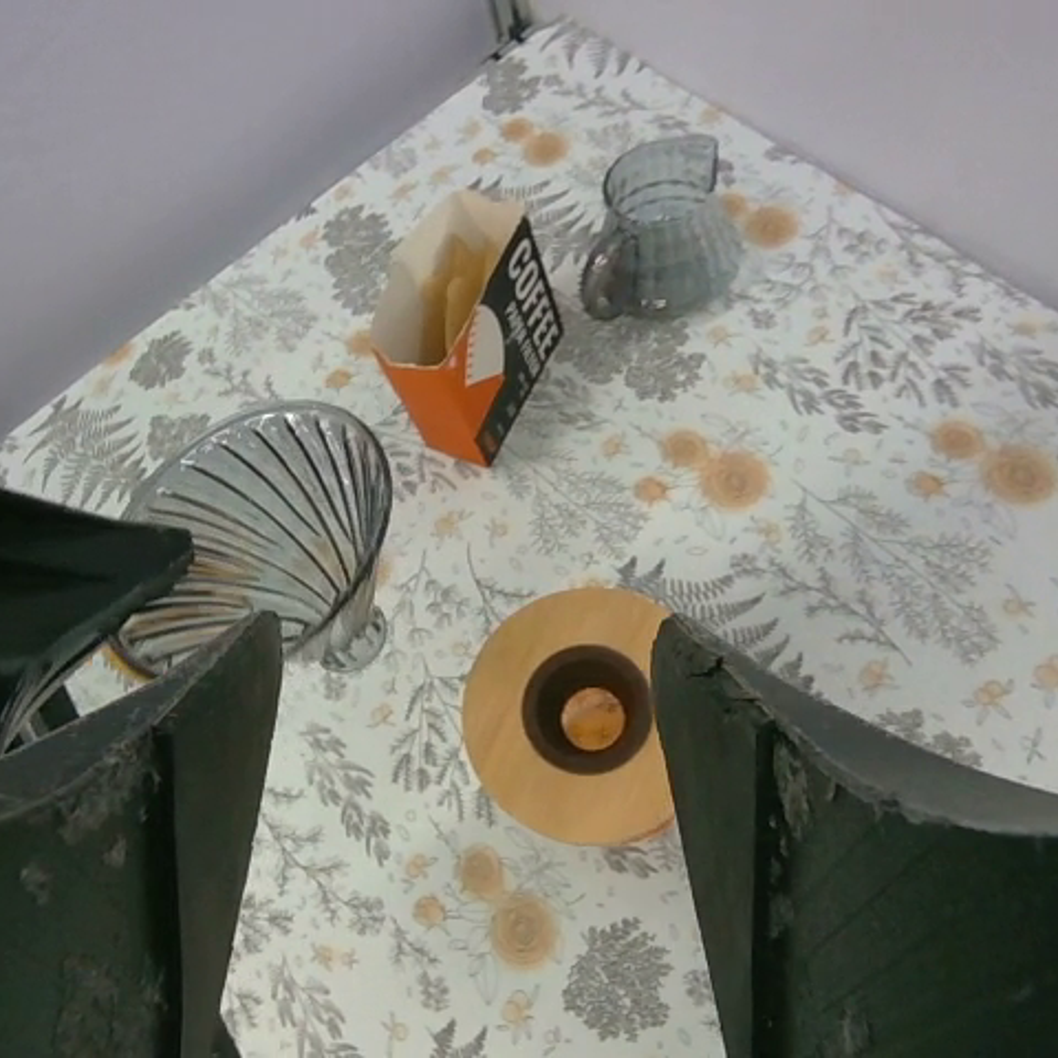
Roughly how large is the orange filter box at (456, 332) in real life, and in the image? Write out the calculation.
True span ≈ 15.4 cm
Endpoints: (411, 418), (522, 210)
Span in pixels = √((522 − 411)² + (418 − 210)²) = 236 px
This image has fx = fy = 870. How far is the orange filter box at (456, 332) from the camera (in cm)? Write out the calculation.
Depth = focal length × true span ÷ span in pixels = 870 × 15.4 ÷ 236 = 56.8 cm
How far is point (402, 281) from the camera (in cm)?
57.5
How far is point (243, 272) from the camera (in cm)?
78.6
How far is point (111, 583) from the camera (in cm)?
28.4
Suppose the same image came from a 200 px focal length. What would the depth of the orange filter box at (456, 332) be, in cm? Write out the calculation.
Depth = focal length × true span ÷ span in pixels = 200 × 15.4 ÷ 236 = 13.1 cm
